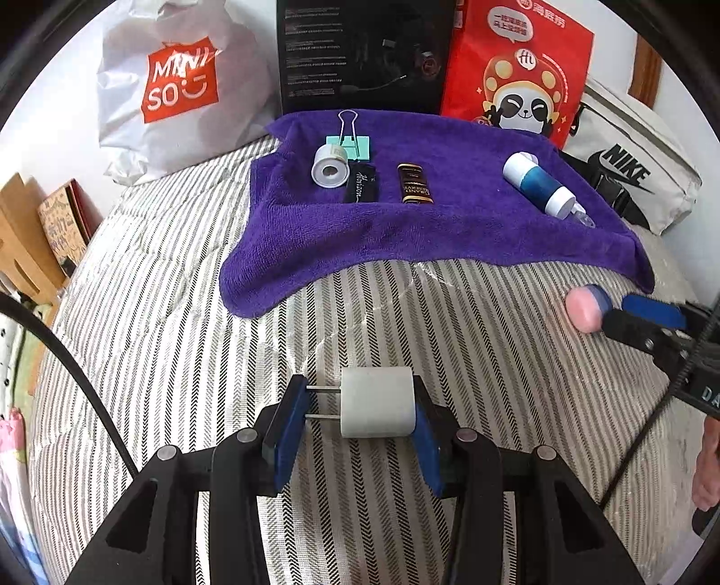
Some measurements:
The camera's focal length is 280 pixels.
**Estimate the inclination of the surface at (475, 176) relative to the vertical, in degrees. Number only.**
89

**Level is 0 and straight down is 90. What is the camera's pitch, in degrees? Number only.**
53

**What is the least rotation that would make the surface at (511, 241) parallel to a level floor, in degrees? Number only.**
81

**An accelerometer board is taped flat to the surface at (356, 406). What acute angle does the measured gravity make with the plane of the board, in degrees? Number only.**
85

